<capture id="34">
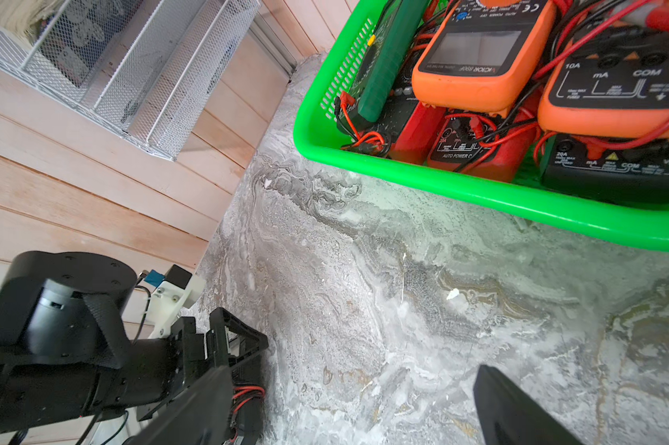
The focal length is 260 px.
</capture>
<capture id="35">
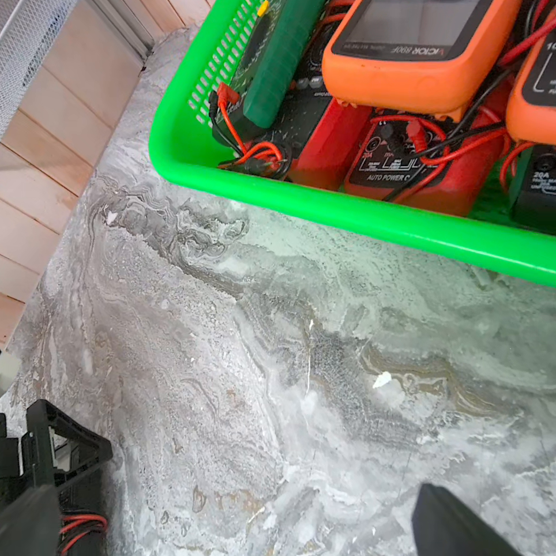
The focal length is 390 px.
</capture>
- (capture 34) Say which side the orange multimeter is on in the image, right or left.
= right
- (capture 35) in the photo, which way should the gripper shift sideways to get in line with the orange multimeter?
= right
